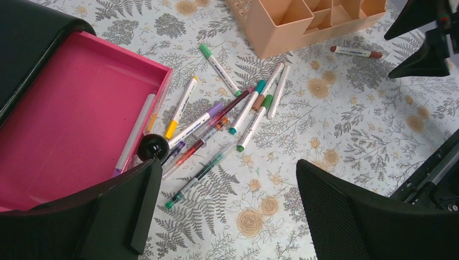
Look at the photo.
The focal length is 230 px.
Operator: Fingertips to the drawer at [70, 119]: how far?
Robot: 7.0 inches from the fingertips.
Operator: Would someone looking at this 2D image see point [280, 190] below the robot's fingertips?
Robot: Yes.
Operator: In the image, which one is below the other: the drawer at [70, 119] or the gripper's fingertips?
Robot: The gripper's fingertips appear below the drawer at [70, 119] in the image.
